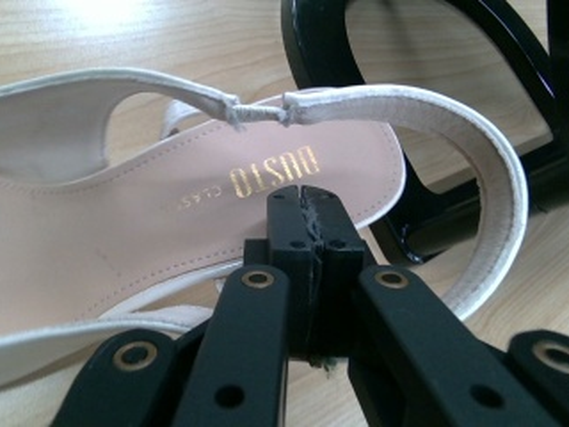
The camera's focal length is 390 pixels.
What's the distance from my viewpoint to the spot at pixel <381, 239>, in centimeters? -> I'd say 20.5 centimeters.
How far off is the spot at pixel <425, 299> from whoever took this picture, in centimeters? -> Maybe 7.1 centimeters.
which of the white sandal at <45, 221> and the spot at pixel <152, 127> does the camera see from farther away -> The farther one is the spot at pixel <152, 127>.
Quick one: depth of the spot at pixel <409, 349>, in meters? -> 0.058 meters, roughly.
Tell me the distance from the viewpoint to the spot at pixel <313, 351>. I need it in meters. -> I'd estimate 0.088 meters.
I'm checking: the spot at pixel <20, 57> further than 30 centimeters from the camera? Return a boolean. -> false
